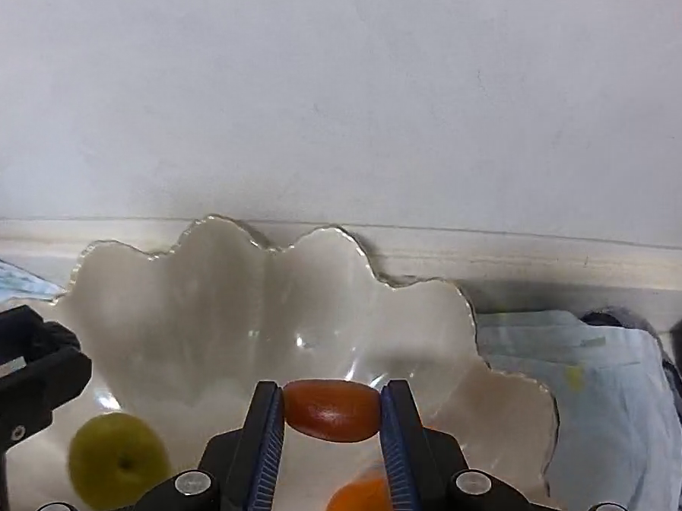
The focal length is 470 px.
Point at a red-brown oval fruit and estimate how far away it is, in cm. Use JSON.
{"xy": [332, 411], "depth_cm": 11.7}
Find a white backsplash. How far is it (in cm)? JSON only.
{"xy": [326, 47], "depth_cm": 17.4}
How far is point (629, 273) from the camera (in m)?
0.233
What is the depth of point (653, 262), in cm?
23.2
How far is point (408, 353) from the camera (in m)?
0.206
